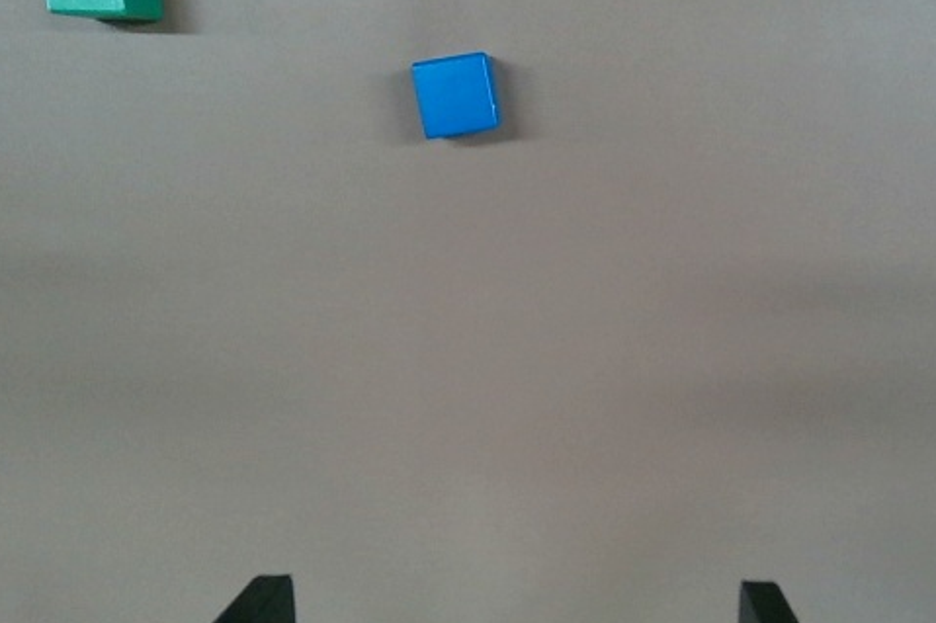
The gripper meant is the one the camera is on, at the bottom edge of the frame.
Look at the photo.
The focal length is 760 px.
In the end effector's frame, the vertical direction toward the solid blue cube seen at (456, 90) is up.
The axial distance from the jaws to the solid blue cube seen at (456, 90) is 35.5 cm.
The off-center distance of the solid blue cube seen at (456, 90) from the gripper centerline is 6.4 cm left.
